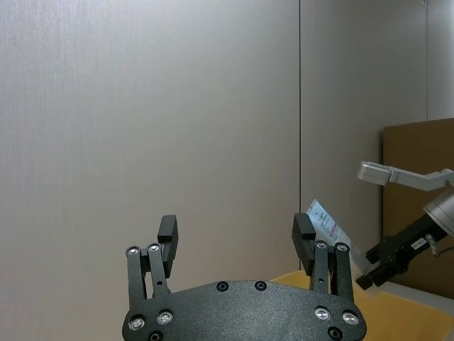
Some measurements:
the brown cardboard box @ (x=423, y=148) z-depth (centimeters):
82.4
